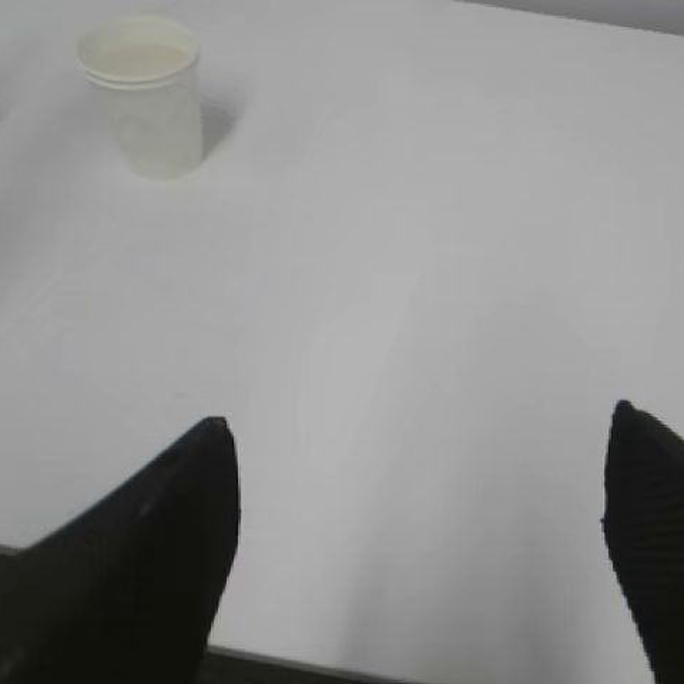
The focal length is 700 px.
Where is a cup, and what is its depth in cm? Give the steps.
Position in the image: (141, 94)
Endpoints: (108, 115), (197, 73)
Span in pixels = √((197 − 108)² + (115 − 73)²) = 98 px
Real span ≈ 6.0 cm
Depth = focal length × real span ÷ span in pixels = 700 × 6.0 ÷ 98 = 42.9 cm
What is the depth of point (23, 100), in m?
0.511
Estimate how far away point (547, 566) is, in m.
0.340
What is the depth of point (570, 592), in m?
0.334
